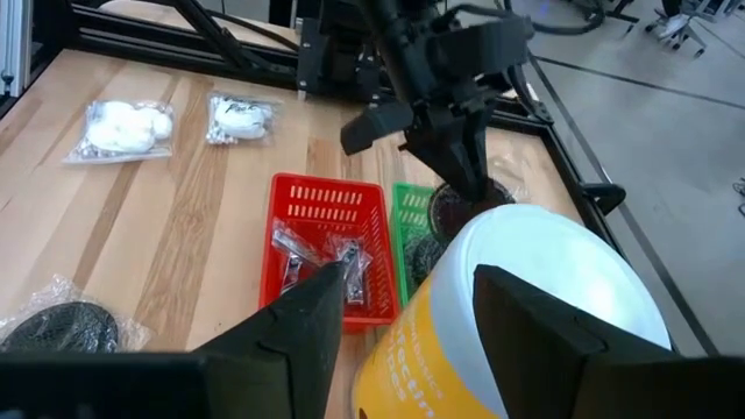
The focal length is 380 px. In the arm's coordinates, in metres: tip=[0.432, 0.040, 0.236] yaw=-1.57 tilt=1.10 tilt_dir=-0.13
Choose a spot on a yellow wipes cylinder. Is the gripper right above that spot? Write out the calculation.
Yellow wipes cylinder: pixel (423, 378)
Spot straight below the gripper: below the image
Gap right in the image ≈ 0.040 m
Gap up in the image ≈ 0.003 m
Image right, in the arm's axes = (cos(yaw), sin(yaw)) = (cos(-1.57), sin(-1.57)) = (0.001, -1.000)
Image up, in the arm's axes = (-sin(yaw), cos(yaw)) = (1.000, 0.001)
Move = gap right × image right + gap up × image up = 0.040 × (0.001, -1.000) + 0.003 × (1.000, 0.001) = (0.003, -0.040) m
Target = tip + move = (0.432, 0.040) + (0.003, -0.040) = (0.435, 0.000) m
Distance to move = √(0.003² + (-0.040)²) = 0.040 m
Lined up (within 0.02 m)? 0.040 ≥ 0.02, so no
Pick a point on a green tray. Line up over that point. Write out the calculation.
Green tray: pixel (410, 226)
Spot straight below the gripper: below the image
Gap right in the image ≈ 0.091 m
Gap up in the image ≈ 0.213 m
Image right, in the arm's axes = (cos(yaw), sin(yaw)) = (cos(-1.57), sin(-1.57)) = (0.001, -1.000)
Image up, in the arm's axes = (-sin(yaw), cos(yaw)) = (1.000, 0.001)
Move = gap right × image right + gap up × image up = 0.091 × (0.001, -1.000) + 0.213 × (1.000, 0.001) = (0.213, -0.091) m
Target = tip + move = (0.432, 0.040) + (0.213, -0.091) = (0.645, -0.051) m
Distance to move = √(0.213² + (-0.091)²) = 0.232 m
Lined up to begin with (within 0.02 m)? 0.232 ≥ 0.02, so no
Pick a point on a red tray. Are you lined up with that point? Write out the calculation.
Red tray: pixel (321, 205)
Spot straight below the gripper: below the image
Gap right in the image ≈ -0.012 m
Gap up in the image ≈ 0.213 m
Image right, in the arm's axes = (cos(yaw), sin(yaw)) = (cos(-1.57), sin(-1.57)) = (0.001, -1.000)
Image up, in the arm's axes = (-sin(yaw), cos(yaw)) = (1.000, 0.001)
Move = gap right × image right + gap up × image up = -0.012 × (0.001, -1.000) + 0.213 × (1.000, 0.001) = (0.213, 0.012) m
Target = tip + move = (0.432, 0.040) + (0.213, 0.012) = (0.645, 0.052) m
Distance to move = √(0.213² + 0.012²) = 0.213 m
Lined up (within 0.02 m)? 0.213 ≥ 0.02, so no
